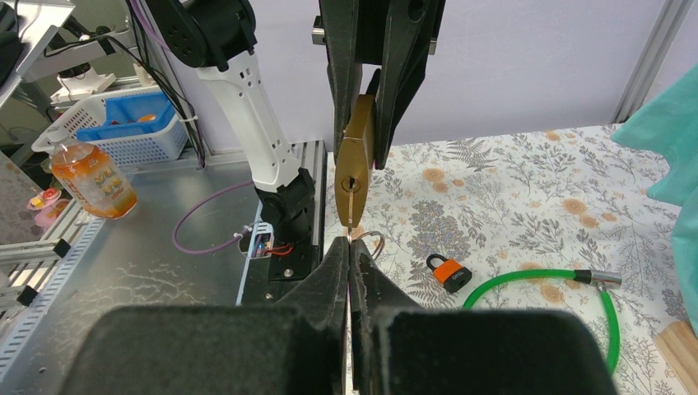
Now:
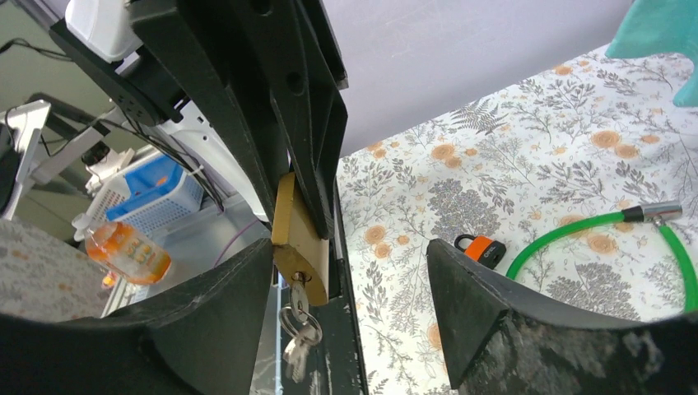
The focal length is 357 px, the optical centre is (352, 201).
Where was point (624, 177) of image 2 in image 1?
[582, 242]
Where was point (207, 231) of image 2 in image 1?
[180, 182]
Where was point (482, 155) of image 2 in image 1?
[468, 188]
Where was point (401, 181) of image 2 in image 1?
[388, 190]
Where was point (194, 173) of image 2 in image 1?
[186, 121]
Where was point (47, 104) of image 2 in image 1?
[72, 5]
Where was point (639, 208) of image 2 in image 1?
[589, 272]
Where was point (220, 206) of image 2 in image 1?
[201, 162]
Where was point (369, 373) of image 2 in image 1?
hidden
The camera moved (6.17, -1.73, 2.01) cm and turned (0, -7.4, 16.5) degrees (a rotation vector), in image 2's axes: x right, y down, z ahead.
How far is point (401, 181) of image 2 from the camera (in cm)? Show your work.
Match in image 1: (388, 190)
Lens distortion: small
With the camera's turn undone = (388, 190) rotated by (0, 7.4, -16.5) degrees = (430, 173)
Disparity in x = 430 - 401 = 29 px
Pixels from centre = 430 - 352 = 78 px
Depth = (focal length * move right - pixels from centre * move ahead) / disparity = (357 * 6.17 - 78 * 2.01) / 29 = (2202.69 - 156.78) / 29 = 2045.91 / 29 = 70.5 cm
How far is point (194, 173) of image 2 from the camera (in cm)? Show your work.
Match in image 1: (186, 121)
Lens distortion: small
With the camera's turn undone = (186, 121) rotated by (0, 7.4, -16.5) degrees = (224, 167)
Disparity in x = 224 - 194 = 30 px
Pixels from centre = 224 - 352 = -128 px
Depth = (focal length * move right - pixels from centre * move ahead) / disparity = (357 * 6.17 - (-128) * 2.01) / 30 = (2202.69 - (-257.28)) / 30 = 2459.97 / 30 = 82.0 cm
